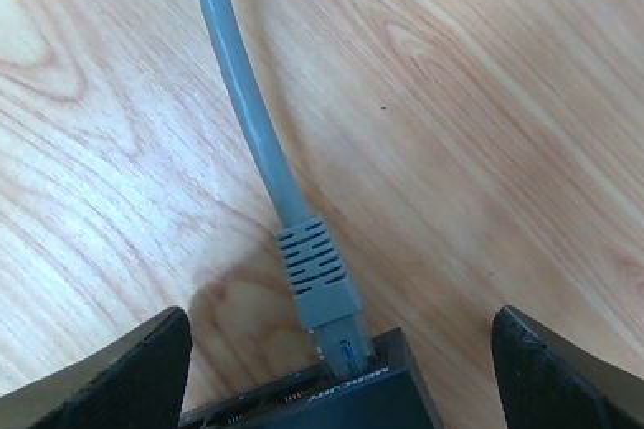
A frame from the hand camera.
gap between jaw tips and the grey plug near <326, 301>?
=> Roughly 16 millimeters.
